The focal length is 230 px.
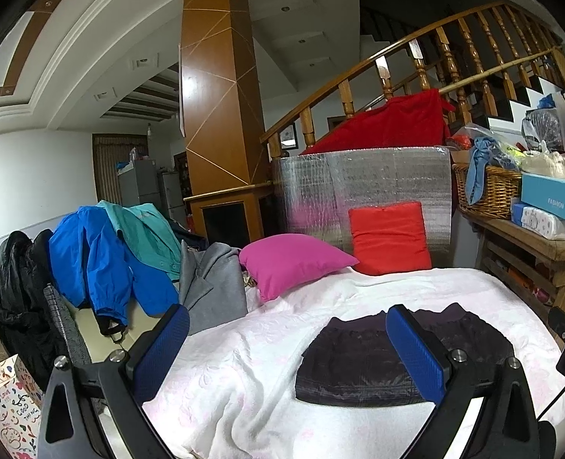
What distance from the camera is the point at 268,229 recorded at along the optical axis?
1330 mm

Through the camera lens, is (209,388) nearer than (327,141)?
Yes

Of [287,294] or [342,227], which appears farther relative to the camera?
[342,227]

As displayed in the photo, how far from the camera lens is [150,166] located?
409.6 cm

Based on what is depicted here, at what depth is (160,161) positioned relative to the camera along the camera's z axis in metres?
4.746

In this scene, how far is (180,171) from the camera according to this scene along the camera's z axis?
16.358ft

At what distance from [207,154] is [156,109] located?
3.856 meters

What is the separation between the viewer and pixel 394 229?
43.10 inches

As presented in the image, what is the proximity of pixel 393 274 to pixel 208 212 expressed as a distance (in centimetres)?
102.4

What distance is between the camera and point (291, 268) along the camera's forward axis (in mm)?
817

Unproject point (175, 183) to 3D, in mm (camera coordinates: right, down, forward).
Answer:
(-2435, -1068, 4827)

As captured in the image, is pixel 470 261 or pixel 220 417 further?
pixel 470 261

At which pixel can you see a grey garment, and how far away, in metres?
(214, 286), 0.883 metres

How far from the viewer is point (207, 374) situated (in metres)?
0.526

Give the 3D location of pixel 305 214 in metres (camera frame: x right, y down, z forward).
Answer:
(0.134, -0.088, 1.345)

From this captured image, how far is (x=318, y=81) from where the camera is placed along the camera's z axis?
159.97 inches

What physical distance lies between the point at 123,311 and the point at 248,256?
0.534 m

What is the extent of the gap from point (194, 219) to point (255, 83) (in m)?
0.953
